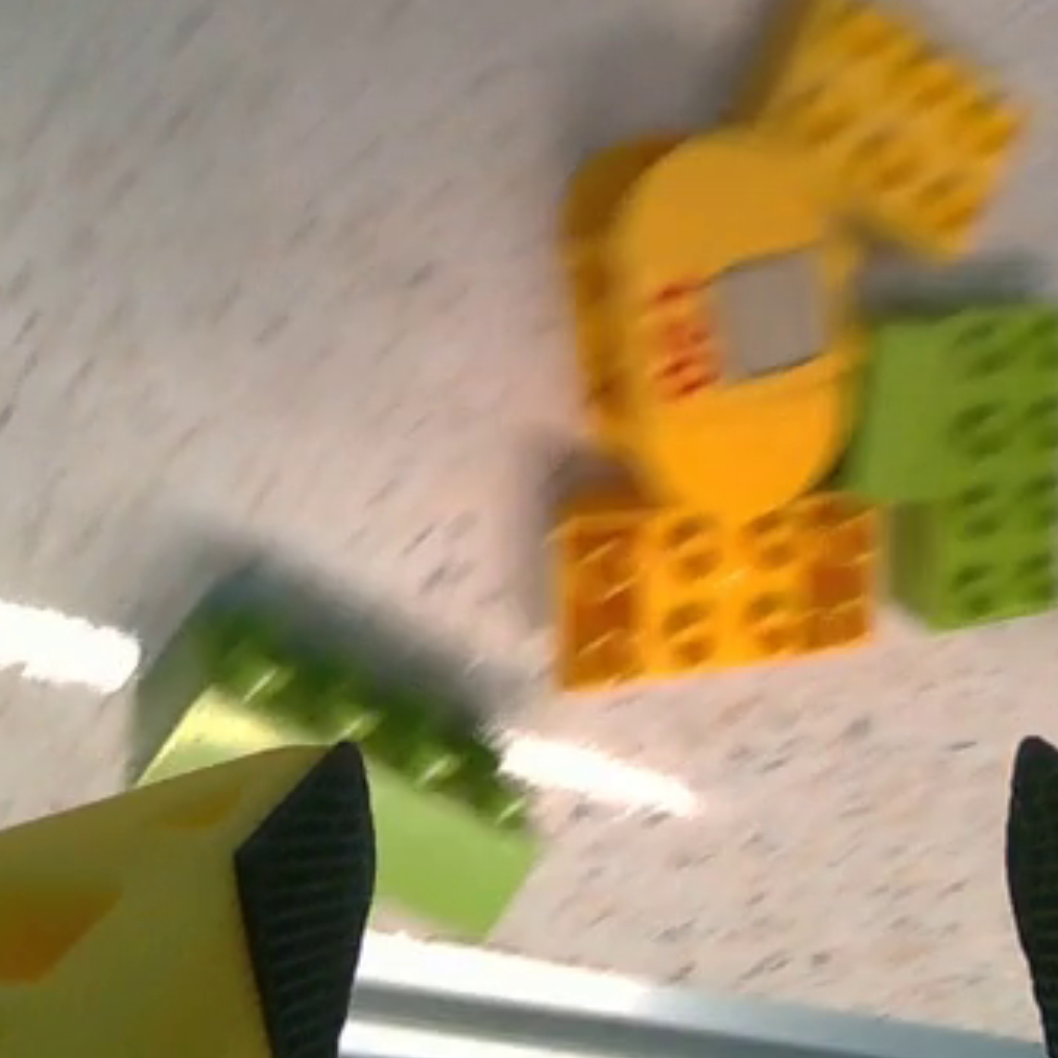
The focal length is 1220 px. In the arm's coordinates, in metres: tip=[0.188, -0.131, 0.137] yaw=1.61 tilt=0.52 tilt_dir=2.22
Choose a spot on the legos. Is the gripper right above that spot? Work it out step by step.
Legos: pixel (724, 586)
Spot straight below the gripper: (378, 437)
Gap right in the picture ~ 0.056 m
Gap up in the picture ~ -0.028 m
Picture right, in the arm's axes = (cos(yaw), sin(yaw)) = (cos(1.61), sin(1.61)) = (-0.039, 0.999)
Picture up, in the arm's axes = (-sin(yaw), cos(yaw)) = (-0.999, -0.039)
Move = gap right * picture right + gap up * picture up = 0.056 * (-0.039, 0.999) + (-0.028) * (-0.999, -0.039) = (0.026, 0.057) m
Goal = tip + move = (0.188, -0.131) + (0.026, 0.057) = (0.214, -0.074) m
Length of the move = sqrt(0.026**2 + 0.057**2) = 0.063 m
Lined up (within 0.02 m)? 0.063 >= 0.02, so no
